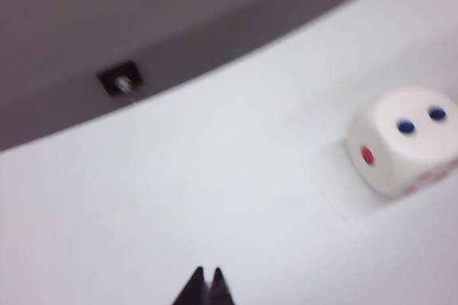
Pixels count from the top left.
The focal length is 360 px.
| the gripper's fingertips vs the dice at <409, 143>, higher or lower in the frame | lower |
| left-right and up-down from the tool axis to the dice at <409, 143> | right 146 millimetres, then down 73 millimetres |
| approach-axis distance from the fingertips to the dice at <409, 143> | 199 millimetres |
